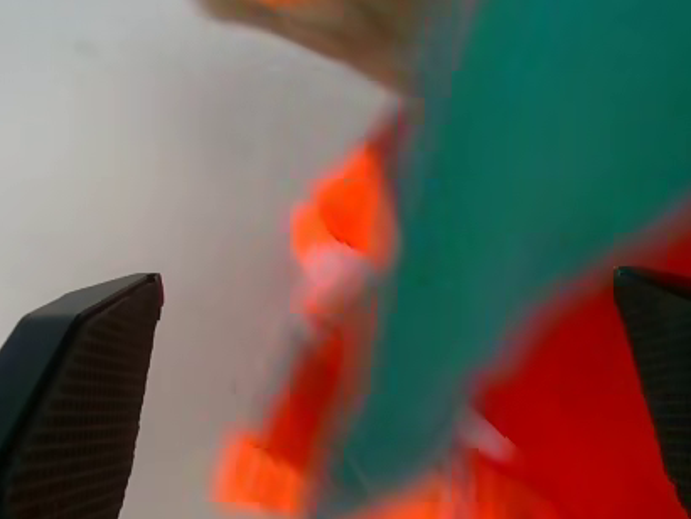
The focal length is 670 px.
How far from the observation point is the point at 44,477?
64 mm

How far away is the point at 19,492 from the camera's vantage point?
6.0cm

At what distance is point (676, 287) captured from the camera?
88mm

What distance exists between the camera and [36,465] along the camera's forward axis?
0.062 m

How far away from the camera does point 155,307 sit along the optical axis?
10.4 cm

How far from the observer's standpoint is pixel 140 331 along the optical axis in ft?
0.312

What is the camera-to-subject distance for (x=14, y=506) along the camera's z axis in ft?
0.194
